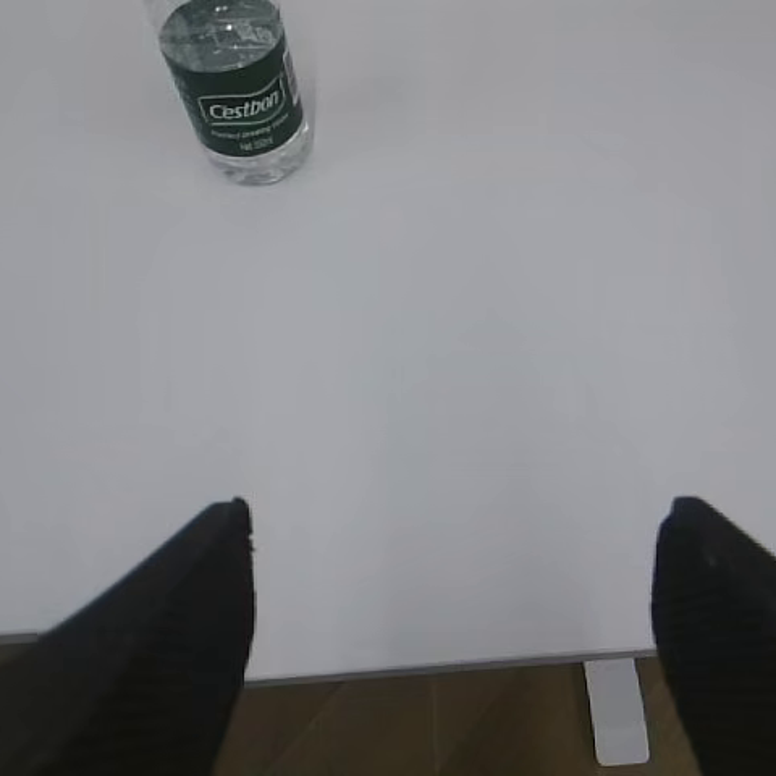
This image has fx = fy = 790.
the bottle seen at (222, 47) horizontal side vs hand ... Left.
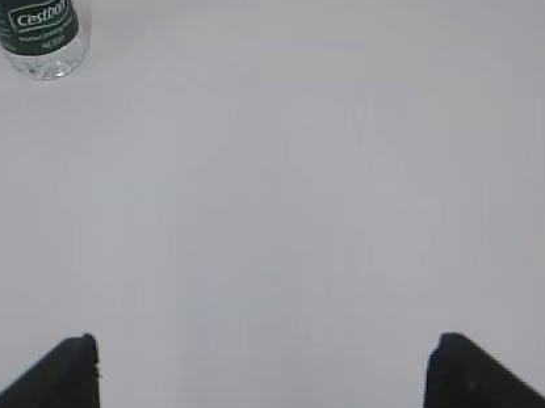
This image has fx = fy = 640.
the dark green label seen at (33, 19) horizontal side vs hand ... Left.
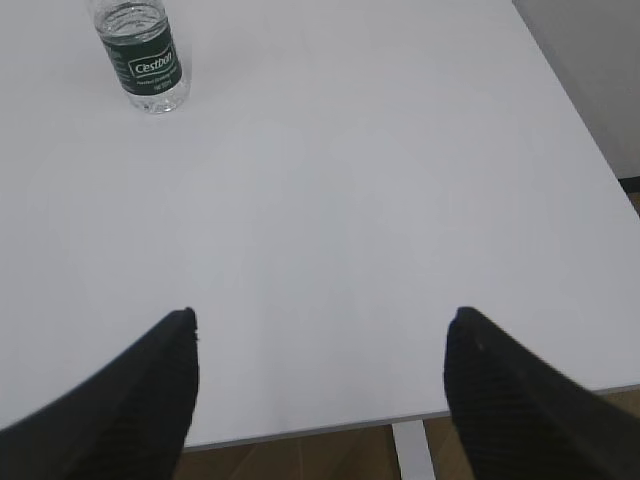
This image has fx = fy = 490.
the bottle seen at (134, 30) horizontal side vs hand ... Left.
